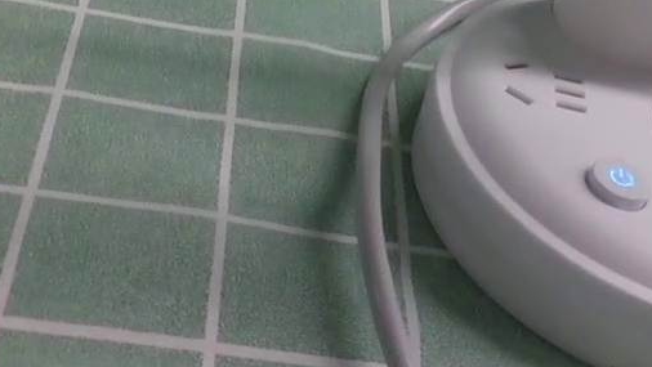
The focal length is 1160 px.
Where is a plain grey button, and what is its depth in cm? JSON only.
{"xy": [617, 184], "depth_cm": 29.2}
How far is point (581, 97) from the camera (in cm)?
32.2
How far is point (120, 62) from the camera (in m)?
0.347
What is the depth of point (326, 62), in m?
0.361
